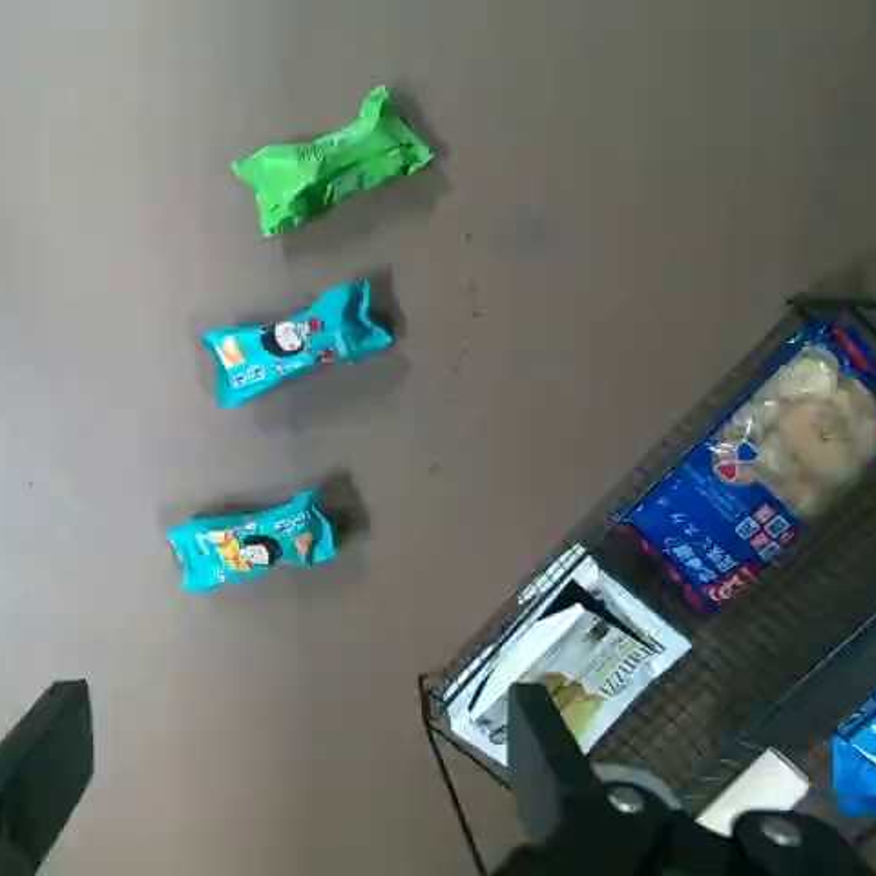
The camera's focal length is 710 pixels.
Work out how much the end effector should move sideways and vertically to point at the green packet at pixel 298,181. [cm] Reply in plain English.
Getting the TCP in line with the green packet at pixel 298,181 takes 2.3cm to the left and 19.1cm up.
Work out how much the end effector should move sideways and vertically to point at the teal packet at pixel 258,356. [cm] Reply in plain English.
Getting the TCP in line with the teal packet at pixel 258,356 takes 5.2cm to the left and 7.4cm up.
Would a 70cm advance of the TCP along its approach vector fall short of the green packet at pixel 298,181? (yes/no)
No.
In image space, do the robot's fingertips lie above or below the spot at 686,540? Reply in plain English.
The robot's fingertips appear below the spot at 686,540 in the image.
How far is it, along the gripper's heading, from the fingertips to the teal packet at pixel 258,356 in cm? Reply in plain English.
Ignoring sideways offset, the teal packet at pixel 258,356 is ahead of the fingertips along the tool axis by 34.7cm.
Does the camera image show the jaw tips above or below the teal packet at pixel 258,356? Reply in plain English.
The jaw tips appear below the teal packet at pixel 258,356 in the camera image.
